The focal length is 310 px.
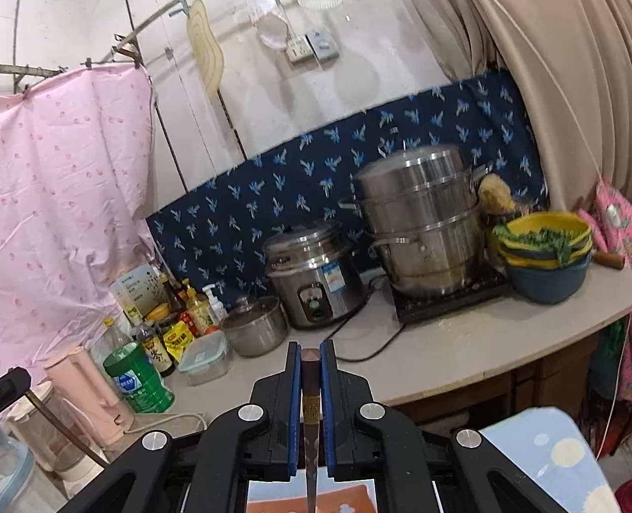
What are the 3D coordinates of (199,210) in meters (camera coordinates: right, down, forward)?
(-0.425, -0.172, 1.082)

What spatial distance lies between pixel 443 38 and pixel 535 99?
1.275 feet

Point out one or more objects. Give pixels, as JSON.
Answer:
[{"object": "dark chopstick", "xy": [310, 440]}]

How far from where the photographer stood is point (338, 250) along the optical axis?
2.686 feet

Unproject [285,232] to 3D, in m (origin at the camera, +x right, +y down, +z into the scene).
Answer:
(-0.088, -0.070, 0.903)

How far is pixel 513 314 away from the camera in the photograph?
0.565m

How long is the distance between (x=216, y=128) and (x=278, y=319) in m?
0.769

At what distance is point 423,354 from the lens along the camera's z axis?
0.578 m

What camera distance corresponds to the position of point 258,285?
3.892 feet

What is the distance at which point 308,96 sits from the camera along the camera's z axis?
1021 millimetres

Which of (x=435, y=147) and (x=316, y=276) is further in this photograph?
(x=316, y=276)

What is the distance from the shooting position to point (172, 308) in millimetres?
1017

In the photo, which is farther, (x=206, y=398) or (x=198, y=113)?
(x=198, y=113)

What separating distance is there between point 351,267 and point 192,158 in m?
0.777

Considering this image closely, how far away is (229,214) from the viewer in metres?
1.077

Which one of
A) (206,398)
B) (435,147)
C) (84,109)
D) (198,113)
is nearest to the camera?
(435,147)

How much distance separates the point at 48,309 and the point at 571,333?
1.220 m

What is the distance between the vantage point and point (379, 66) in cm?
95.8
